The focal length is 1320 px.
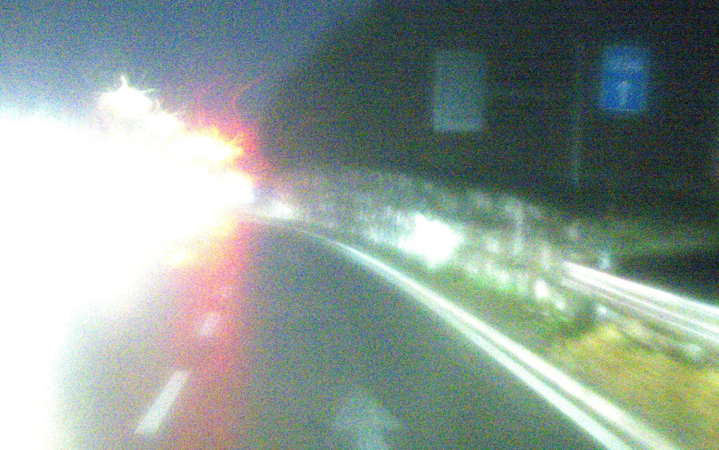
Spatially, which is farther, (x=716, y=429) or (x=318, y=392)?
(x=318, y=392)

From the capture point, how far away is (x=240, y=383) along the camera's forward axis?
10.7m

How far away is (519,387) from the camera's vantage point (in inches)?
415

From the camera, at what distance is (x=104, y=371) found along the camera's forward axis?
37.0 feet

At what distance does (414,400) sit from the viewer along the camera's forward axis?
9914mm

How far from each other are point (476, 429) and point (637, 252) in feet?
22.4

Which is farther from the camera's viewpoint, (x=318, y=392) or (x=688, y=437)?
(x=318, y=392)

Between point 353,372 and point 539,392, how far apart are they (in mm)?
1851

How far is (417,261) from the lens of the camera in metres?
28.0

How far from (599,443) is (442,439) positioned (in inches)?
38.3

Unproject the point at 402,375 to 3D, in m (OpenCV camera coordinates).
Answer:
(0.36, 1.25, 10.99)

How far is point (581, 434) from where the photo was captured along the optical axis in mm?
8412

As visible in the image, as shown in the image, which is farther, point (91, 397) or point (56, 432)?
point (91, 397)

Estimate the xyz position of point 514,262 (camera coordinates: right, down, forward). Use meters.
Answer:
(2.36, 0.57, 20.10)

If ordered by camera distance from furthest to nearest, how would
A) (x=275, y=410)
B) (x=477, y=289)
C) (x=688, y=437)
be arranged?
1. (x=477, y=289)
2. (x=275, y=410)
3. (x=688, y=437)

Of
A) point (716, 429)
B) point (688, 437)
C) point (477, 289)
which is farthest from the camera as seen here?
point (477, 289)

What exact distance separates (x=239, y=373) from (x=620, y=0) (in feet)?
17.5

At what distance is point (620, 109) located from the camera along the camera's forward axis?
13086mm

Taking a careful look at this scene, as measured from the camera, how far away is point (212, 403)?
32.9ft

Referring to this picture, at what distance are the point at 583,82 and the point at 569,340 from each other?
274cm

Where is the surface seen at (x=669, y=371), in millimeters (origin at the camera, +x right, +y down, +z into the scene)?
(2057, 963, 8757)

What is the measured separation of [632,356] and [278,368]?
3388mm

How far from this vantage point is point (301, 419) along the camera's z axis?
891 centimetres
